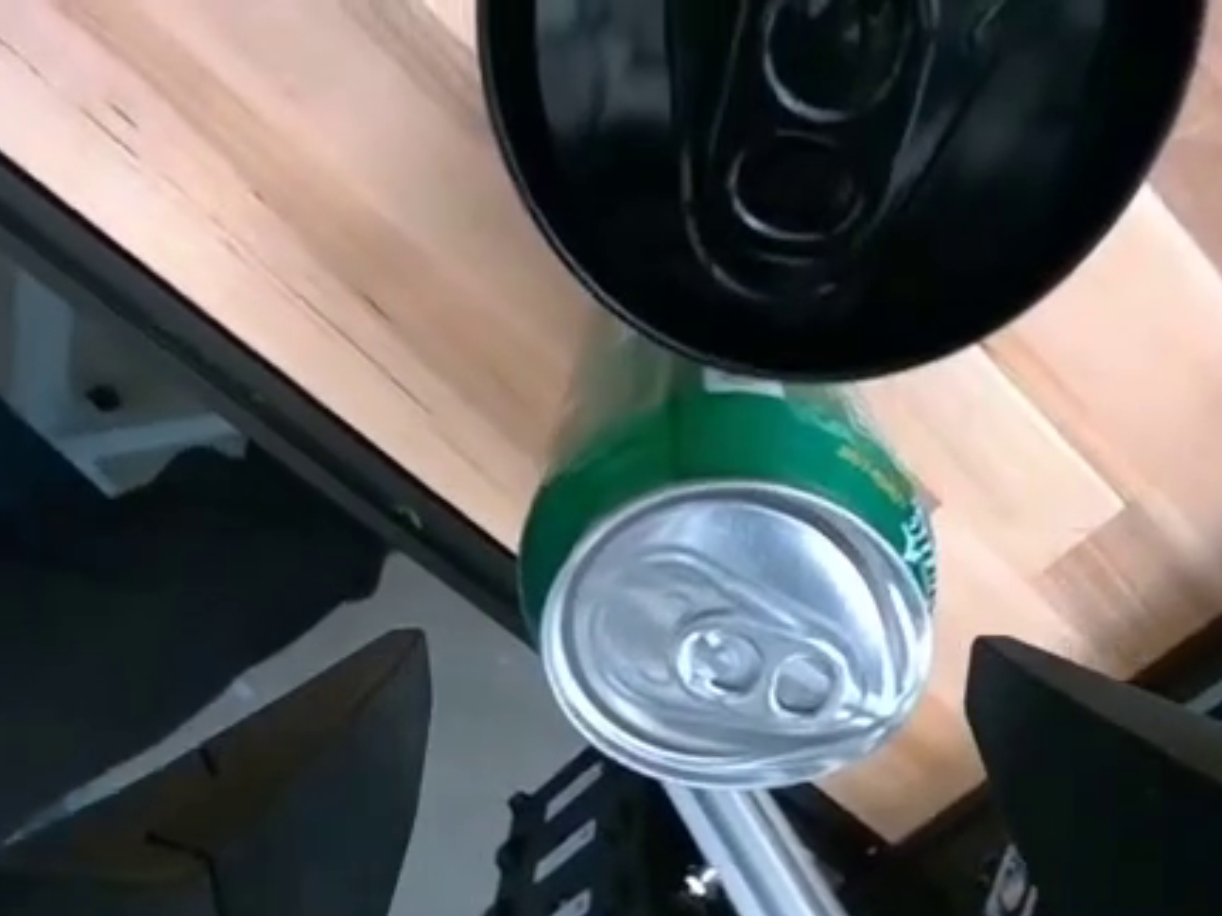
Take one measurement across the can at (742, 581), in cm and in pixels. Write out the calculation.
True size ≈ 6.3 cm
Edge pixels: (524, 525), (930, 631)
Apparent size = sqrt((930 - 524)^2 + (631 - 525)^2) = 420 px
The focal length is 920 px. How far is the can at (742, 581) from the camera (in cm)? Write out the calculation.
Depth = focal length * true size / apparent size = 920 * 6.3 / 420 = 13.8 cm
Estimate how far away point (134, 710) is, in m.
0.540
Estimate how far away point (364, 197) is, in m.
0.225
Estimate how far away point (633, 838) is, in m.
0.444
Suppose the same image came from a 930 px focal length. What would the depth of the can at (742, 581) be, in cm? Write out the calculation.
Depth = focal length * true size / apparent size = 930 * 6.3 / 420 = 13.9 cm
